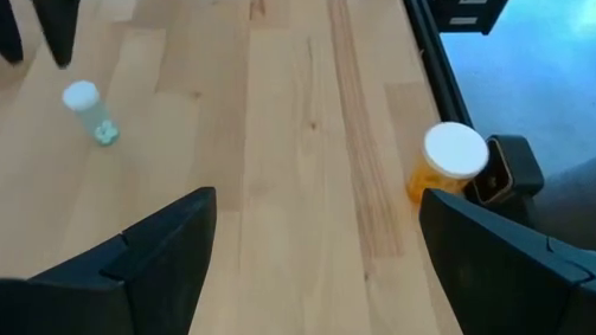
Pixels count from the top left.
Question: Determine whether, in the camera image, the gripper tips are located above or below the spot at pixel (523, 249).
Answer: above

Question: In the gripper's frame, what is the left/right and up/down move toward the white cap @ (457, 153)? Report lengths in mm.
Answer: 114 right, then 44 down

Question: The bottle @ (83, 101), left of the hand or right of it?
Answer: left

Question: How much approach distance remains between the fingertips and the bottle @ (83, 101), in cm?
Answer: 20.4

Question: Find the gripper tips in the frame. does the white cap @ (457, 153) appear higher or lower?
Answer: higher

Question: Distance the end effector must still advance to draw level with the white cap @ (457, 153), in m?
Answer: 0.159

